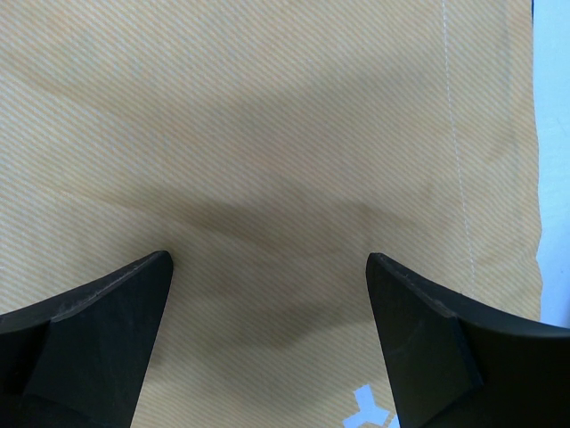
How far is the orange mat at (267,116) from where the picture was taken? Around 14 centimeters.
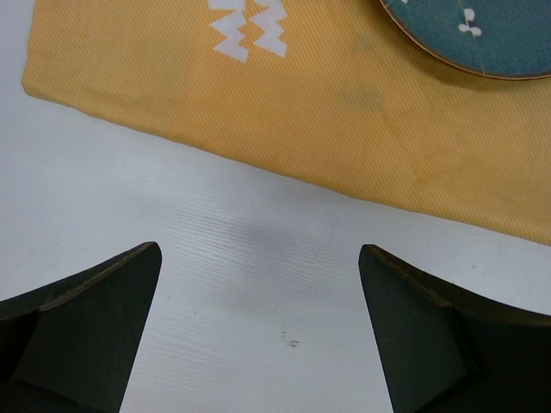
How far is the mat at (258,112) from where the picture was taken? Around 24 centimeters.
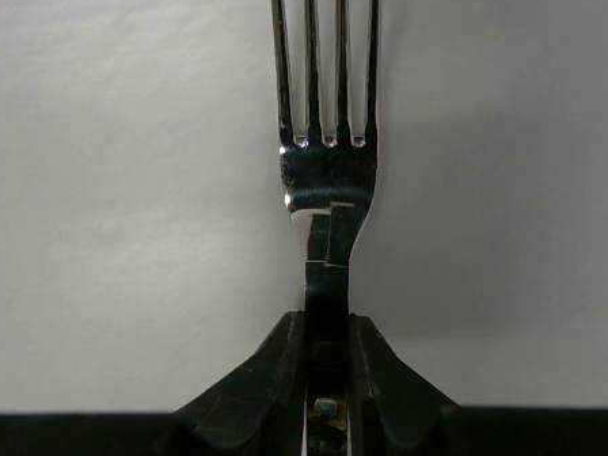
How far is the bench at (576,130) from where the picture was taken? Around 13 centimeters.
